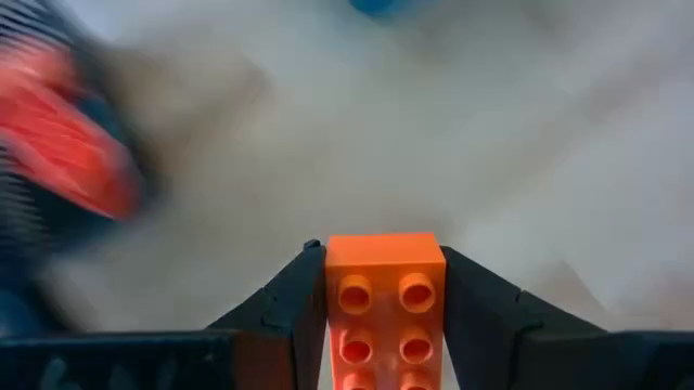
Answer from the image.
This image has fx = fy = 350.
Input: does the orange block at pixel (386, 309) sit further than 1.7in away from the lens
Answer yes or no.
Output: Yes
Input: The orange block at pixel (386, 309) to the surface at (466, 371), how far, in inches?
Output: About 0.9in
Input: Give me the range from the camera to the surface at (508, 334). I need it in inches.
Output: About 2.4in
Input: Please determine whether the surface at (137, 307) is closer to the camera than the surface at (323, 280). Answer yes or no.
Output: No
